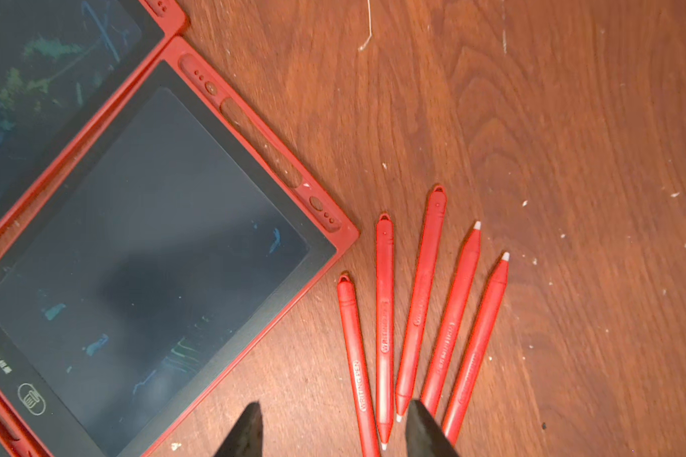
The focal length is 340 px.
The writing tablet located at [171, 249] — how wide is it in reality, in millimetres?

The writing tablet located at [171, 249]: about 136 mm.

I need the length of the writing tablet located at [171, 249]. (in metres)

Best guess, 0.200 m.

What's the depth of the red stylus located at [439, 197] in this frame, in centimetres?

Depth: 17.1 cm.

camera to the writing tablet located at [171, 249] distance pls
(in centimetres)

That's 18.8 cm.

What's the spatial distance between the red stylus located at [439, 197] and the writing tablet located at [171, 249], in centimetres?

14.7 cm or so.

